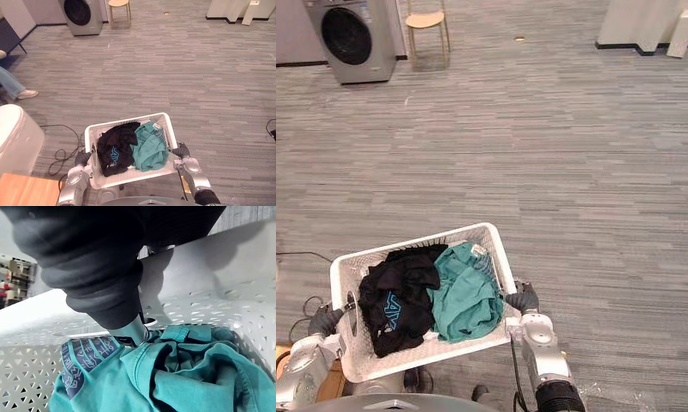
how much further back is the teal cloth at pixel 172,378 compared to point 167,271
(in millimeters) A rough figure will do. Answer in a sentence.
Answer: Depth-wise, the teal cloth at pixel 172,378 exceeds point 167,271 by 33 millimeters.
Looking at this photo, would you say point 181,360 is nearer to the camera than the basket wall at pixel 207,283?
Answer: No
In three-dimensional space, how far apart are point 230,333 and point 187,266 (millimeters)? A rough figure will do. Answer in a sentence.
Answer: Point 230,333 and point 187,266 are 126 millimeters apart.
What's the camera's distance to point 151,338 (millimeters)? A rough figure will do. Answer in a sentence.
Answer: Looking through the camera, point 151,338 is about 145 millimeters away.
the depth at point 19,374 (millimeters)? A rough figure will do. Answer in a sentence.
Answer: In this image, the depth of point 19,374 is roughly 210 millimeters.
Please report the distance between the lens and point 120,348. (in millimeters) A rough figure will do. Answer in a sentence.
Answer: The camera sees point 120,348 at a depth of 168 millimeters.
